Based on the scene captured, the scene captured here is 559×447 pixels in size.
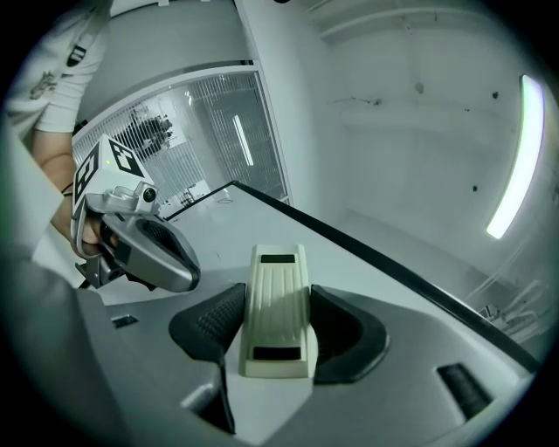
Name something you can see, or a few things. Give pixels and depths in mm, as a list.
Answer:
- eraser [278,306]: 88 mm

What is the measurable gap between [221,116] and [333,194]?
181.0cm

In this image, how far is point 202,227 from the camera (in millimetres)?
254

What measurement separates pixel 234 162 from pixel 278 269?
111.1 cm

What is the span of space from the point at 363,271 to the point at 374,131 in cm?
205.3

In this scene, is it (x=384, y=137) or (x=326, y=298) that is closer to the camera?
(x=326, y=298)

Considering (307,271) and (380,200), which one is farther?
(380,200)

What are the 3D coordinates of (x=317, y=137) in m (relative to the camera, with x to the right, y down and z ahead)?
(0.457, -1.024, 1.407)

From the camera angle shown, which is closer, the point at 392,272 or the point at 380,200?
the point at 392,272

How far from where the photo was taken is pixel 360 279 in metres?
0.119

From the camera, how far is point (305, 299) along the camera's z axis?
9.2cm

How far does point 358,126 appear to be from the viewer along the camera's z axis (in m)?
1.402

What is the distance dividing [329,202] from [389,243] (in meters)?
1.195

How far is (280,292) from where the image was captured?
9.4 centimetres

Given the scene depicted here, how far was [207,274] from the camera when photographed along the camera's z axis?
164mm

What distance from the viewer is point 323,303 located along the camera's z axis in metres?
0.072

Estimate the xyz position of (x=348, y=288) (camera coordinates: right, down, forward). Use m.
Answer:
(0.070, 0.067, 0.116)

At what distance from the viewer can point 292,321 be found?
0.081 m
